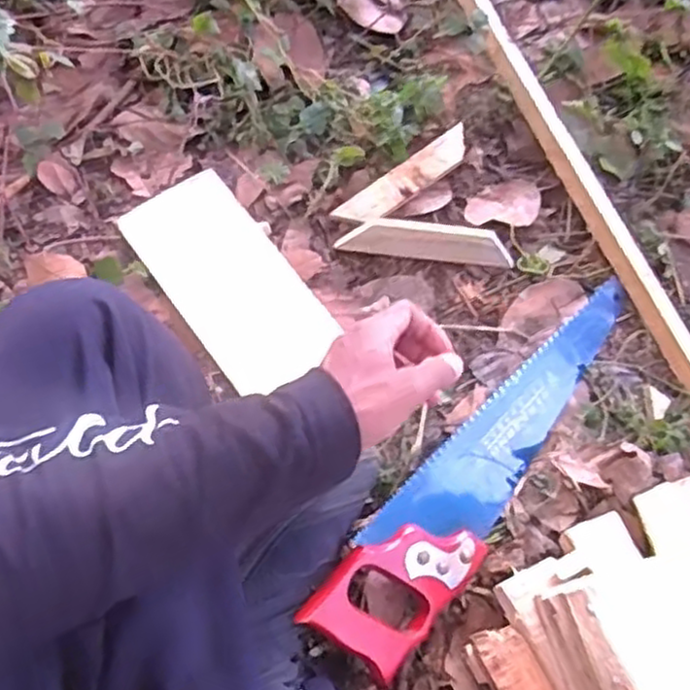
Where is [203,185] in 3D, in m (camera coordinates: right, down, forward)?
(-0.140, -0.158, 0.716)

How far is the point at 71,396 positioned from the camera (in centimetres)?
40.9

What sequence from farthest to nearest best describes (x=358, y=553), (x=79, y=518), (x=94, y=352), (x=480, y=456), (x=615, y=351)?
(x=615, y=351)
(x=480, y=456)
(x=358, y=553)
(x=94, y=352)
(x=79, y=518)

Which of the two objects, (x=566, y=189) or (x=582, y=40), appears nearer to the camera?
(x=566, y=189)

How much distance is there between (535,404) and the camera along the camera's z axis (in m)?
0.625

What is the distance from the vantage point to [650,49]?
82.2cm

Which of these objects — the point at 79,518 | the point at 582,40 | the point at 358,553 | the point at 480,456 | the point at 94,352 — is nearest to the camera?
the point at 79,518

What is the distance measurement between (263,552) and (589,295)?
0.378m

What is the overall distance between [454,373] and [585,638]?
200 mm

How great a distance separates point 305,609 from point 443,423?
0.200 meters

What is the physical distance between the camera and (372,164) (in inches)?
29.10

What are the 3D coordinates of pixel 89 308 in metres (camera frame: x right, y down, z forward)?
(-0.152, -0.022, 0.432)

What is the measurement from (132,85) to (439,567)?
0.579 m

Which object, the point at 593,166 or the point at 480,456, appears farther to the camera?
the point at 593,166

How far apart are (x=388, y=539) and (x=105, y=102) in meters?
0.538

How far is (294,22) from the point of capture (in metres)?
0.819

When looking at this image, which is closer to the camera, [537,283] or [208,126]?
[537,283]

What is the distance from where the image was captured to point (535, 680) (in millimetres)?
536

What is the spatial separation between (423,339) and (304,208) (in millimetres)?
284

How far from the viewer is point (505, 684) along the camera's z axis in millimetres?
531

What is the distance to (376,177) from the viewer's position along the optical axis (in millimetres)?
727

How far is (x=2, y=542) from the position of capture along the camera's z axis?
13.43 inches

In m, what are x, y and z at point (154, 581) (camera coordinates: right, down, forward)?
(-0.102, 0.126, 0.386)
